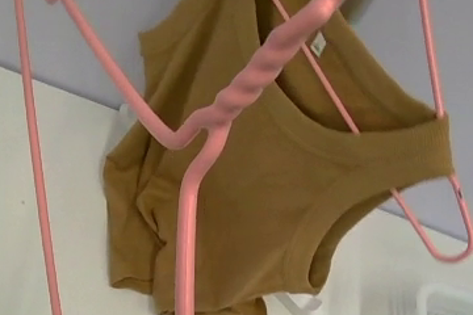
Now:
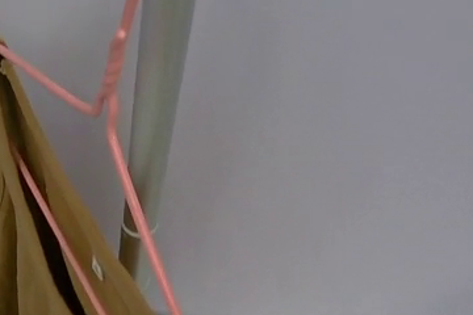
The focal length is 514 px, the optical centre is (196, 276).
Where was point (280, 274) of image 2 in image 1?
hidden
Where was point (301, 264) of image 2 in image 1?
hidden
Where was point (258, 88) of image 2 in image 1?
out of view
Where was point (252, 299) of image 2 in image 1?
hidden
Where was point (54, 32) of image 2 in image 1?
out of view
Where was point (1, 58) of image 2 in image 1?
out of view
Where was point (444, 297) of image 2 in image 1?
out of view
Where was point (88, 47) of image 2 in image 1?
out of view
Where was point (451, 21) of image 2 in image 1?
out of view
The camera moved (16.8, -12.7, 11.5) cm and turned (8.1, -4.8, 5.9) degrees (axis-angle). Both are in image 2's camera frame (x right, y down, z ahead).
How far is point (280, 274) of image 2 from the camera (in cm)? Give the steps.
In image 1: hidden, so can't triangulate
Depth ≈ 54.6 cm
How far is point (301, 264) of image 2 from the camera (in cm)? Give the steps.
In image 1: hidden, so can't triangulate
Depth ≈ 52.8 cm
